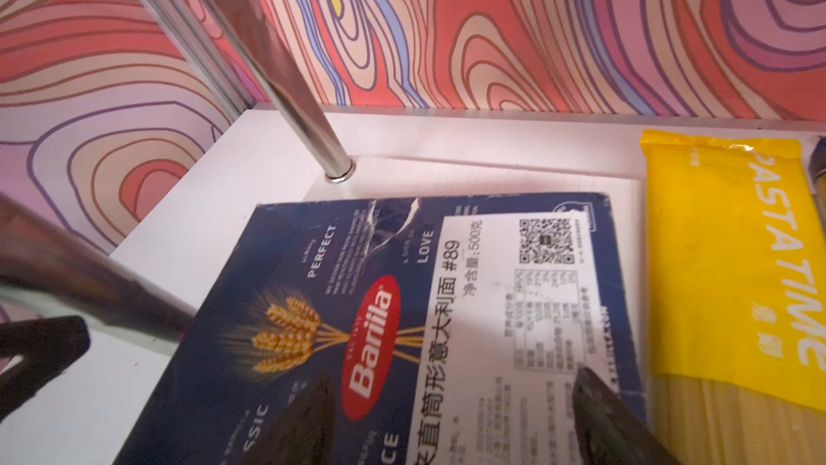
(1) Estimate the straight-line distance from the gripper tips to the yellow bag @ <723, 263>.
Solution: 157 mm in a straight line.
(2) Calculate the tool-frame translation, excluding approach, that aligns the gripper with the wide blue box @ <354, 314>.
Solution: Go 47 mm left and 26 mm down.
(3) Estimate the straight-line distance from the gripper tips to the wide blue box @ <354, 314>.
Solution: 75 mm in a straight line.
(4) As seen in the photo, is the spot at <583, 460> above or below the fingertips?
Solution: In the photo, the spot at <583, 460> is below the fingertips.
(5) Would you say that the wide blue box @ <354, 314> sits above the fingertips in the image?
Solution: Yes.
